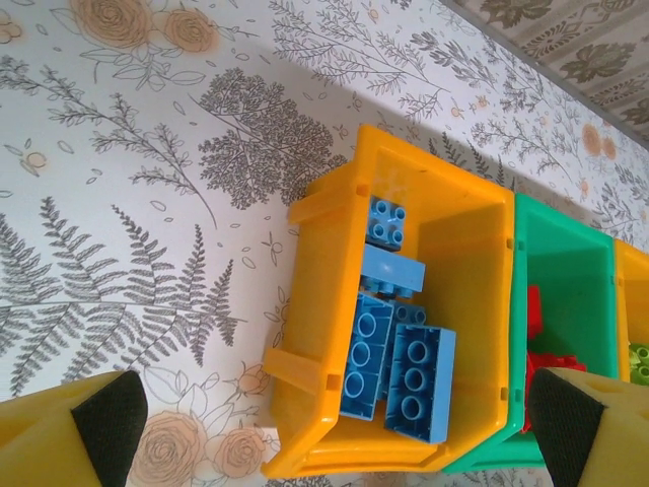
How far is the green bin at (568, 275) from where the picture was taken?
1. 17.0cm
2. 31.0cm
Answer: 2
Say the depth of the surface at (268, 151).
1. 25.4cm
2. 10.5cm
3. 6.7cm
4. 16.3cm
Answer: 1
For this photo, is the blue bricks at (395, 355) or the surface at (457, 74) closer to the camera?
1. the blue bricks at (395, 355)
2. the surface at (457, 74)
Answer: 1
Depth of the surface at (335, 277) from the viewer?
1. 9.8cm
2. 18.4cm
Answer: 2
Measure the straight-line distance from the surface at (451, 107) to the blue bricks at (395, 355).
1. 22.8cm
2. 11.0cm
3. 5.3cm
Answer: 1
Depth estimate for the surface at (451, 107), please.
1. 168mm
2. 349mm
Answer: 2
